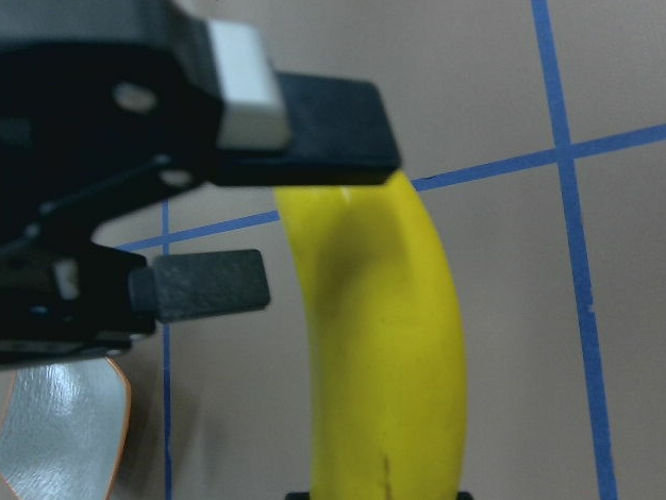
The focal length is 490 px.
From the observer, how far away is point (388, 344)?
0.385 feet

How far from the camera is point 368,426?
0.12m

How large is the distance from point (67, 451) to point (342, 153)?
0.56 metres

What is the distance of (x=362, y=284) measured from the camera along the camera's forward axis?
0.12 metres

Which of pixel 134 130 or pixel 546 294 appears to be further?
pixel 546 294

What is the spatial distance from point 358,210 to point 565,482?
0.918 ft

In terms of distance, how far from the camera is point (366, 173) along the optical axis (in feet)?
0.34

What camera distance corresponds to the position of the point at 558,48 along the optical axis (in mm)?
336

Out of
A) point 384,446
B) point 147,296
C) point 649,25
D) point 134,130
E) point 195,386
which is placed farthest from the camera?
point 195,386

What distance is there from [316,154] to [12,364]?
0.385 ft

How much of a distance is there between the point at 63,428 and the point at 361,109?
570 mm

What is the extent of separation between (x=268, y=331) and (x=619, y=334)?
28.0 cm

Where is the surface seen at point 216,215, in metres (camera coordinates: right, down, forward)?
(-0.119, -0.035, 0.501)

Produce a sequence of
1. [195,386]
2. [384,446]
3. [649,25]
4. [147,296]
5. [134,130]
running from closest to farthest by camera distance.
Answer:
[134,130]
[384,446]
[147,296]
[649,25]
[195,386]

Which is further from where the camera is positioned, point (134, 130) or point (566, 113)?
point (566, 113)

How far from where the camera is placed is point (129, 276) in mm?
173

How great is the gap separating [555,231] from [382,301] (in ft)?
0.82

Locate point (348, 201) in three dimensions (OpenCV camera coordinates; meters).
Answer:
(0.004, -0.012, 0.126)

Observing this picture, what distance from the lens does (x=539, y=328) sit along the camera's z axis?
0.33m

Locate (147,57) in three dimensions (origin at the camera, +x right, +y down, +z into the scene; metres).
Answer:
(-0.026, -0.026, 0.068)

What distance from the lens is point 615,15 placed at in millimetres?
319

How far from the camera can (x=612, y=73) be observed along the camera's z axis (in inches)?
12.47

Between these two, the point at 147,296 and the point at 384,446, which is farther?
the point at 147,296
